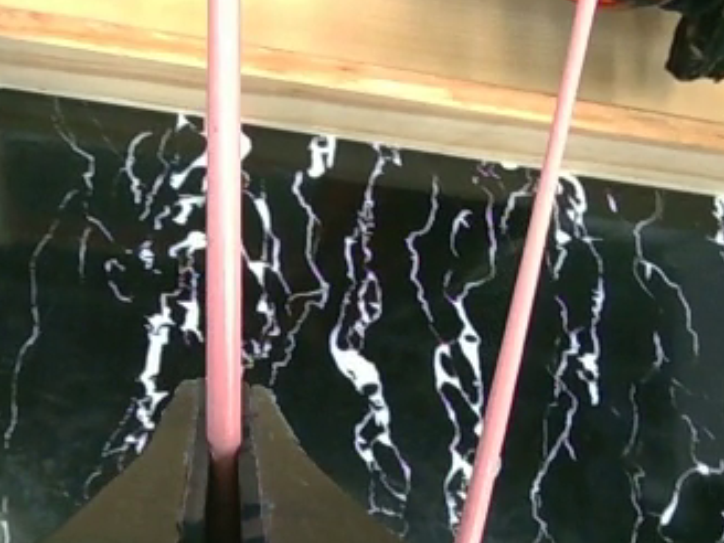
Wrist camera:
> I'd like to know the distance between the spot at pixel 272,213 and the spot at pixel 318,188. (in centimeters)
I'd say 2.9 centimeters.
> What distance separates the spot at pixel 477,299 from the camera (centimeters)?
Around 46.5 centimeters.
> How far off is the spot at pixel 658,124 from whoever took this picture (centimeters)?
It's roughly 46.9 centimeters from the lens.
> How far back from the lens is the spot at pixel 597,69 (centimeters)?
Looks like 52.4 centimeters.
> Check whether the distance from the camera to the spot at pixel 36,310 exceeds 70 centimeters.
No.
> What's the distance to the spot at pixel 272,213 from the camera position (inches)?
Somewhere near 17.6 inches.
